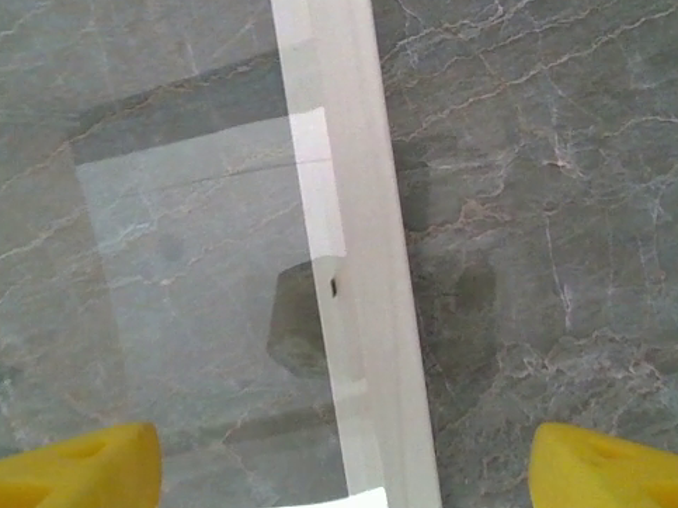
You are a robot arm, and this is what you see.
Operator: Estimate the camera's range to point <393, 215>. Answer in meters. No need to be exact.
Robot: Approximately 0.14 m.
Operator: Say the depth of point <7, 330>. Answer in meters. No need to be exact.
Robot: Depth: 0.17 m.
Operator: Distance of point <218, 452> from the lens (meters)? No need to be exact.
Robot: About 0.17 m from the camera.
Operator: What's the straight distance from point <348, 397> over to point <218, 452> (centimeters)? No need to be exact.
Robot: I get 4 cm.
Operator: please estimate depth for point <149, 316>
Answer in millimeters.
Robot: That's 162 mm.
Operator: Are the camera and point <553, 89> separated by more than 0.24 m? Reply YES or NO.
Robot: NO
